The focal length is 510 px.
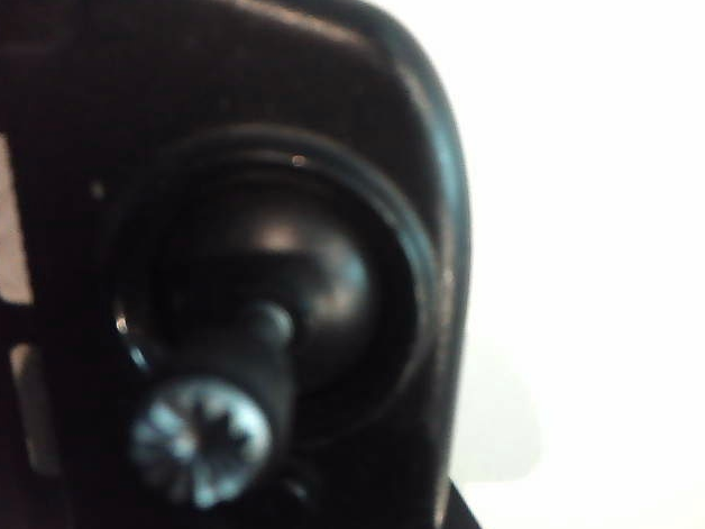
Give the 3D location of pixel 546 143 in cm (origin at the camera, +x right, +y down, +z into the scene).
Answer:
(2.9, -1.8, 7.6)

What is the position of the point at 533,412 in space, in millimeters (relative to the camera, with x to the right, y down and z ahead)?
(34, 28, 97)

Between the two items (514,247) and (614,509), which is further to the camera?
(614,509)

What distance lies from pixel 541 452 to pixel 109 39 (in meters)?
0.10

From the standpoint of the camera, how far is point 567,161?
77 mm

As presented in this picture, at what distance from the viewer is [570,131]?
75 millimetres

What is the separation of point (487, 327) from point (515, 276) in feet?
0.04

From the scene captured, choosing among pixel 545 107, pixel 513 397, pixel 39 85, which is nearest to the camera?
pixel 39 85

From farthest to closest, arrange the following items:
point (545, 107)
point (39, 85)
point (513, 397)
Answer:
1. point (513, 397)
2. point (545, 107)
3. point (39, 85)

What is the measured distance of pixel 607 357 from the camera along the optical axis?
0.09 m

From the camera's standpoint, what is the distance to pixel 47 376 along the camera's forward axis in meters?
0.06

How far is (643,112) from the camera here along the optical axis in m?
0.07

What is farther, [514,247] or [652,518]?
[652,518]

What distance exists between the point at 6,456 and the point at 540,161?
8.4cm

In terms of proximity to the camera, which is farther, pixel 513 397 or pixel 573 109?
pixel 513 397

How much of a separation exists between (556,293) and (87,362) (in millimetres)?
71

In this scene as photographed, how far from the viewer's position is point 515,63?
0.07m

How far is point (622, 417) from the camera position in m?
0.10

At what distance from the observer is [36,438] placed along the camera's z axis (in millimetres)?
65

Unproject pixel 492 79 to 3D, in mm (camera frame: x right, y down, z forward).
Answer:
(19, -26, 71)

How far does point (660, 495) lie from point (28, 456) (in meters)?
0.11

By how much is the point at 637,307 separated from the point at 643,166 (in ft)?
0.08

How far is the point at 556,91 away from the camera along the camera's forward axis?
72 mm
